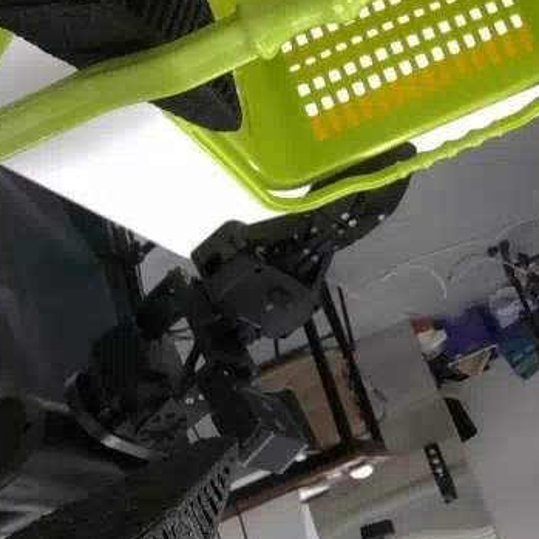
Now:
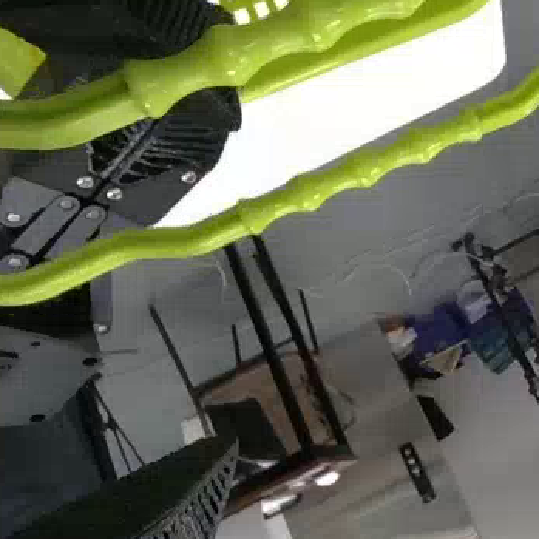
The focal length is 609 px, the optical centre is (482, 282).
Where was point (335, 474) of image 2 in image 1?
[370, 468]
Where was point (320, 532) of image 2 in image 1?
[344, 522]
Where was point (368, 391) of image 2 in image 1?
[397, 389]
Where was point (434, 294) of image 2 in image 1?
[467, 297]
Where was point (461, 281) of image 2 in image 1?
[494, 287]
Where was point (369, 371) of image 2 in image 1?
[400, 369]
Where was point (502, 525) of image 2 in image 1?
[520, 530]
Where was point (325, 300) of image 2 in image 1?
[362, 297]
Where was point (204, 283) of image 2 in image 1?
hidden
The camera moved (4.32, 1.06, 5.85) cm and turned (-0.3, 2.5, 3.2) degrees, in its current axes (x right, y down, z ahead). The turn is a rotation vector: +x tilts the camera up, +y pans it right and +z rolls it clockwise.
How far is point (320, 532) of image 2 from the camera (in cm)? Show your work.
Match in image 1: (344, 522)
Lens distortion: small
Without the rotation = (344, 522) rotated by (0.3, -2.5, -3.2) degrees = (330, 529)
Shift in x = 330 - 320 = 10 px
Pixels from centre = 330 - 482 = -152 px
Depth = (focal length * move right - pixels from centre * move ahead) / shift = (609 * 4.32 - (-152) * 5.85) / 10 = (2630.88 - (-889.2)) / 10 = 3520.08 / 10 = 352.0 cm
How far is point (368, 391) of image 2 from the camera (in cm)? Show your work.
Match in image 1: (397, 389)
Lens distortion: small
Without the rotation = (397, 389) rotated by (0.3, -2.5, -3.2) degrees = (376, 392)
Shift in x = 376 - 368 = 8 px, too small to triangulate
Depth by eye ~ 376.6 cm
